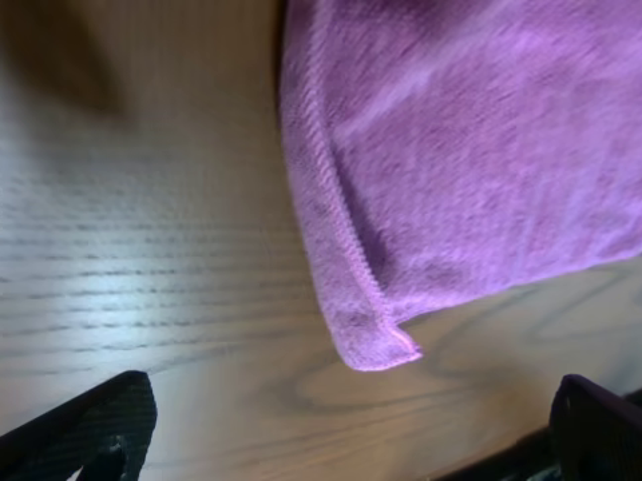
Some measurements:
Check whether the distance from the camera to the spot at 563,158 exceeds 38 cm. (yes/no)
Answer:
No.
